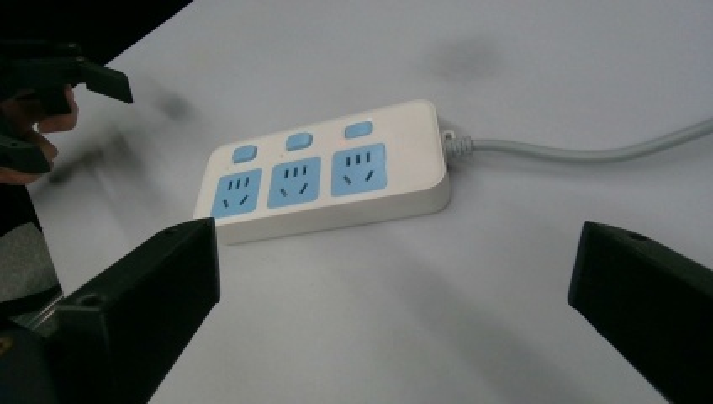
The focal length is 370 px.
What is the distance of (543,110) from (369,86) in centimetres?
13.4

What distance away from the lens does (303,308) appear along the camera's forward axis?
218mm

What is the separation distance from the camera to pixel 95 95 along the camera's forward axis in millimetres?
451

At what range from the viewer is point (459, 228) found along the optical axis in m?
0.214

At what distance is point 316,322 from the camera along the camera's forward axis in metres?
0.211

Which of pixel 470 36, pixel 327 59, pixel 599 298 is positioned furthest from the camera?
pixel 327 59

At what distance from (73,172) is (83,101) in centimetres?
13.3

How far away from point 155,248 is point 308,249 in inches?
6.44

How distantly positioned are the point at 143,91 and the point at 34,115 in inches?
4.75

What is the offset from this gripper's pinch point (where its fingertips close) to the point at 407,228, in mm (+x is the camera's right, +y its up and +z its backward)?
(23, -10, -112)

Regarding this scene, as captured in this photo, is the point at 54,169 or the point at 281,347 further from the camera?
the point at 54,169

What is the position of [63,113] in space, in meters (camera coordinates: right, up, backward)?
(-0.258, 0.078, -0.319)

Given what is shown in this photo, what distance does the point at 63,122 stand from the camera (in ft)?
1.064

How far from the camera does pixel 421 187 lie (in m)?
0.202

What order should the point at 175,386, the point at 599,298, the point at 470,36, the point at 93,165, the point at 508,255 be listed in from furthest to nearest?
the point at 93,165, the point at 470,36, the point at 175,386, the point at 508,255, the point at 599,298

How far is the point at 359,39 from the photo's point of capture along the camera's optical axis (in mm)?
340

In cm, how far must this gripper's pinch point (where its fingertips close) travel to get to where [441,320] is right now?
10.2

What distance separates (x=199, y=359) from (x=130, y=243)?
128mm

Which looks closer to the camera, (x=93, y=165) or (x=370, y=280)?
(x=370, y=280)

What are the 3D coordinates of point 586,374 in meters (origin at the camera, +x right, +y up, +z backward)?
(0.101, -0.076, -0.159)

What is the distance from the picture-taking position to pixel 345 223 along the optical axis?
0.757 feet

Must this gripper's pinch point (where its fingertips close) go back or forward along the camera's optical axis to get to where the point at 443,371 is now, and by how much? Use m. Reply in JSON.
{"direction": "forward", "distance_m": 0.066}

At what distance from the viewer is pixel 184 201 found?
0.981 ft

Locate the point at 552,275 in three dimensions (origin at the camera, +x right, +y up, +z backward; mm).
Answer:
(100, -37, -185)

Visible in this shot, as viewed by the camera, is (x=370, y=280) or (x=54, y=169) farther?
(x=54, y=169)

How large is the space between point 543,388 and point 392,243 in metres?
0.104

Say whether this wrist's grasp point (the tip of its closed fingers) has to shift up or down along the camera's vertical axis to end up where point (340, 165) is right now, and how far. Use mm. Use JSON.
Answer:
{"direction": "up", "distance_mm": 29}
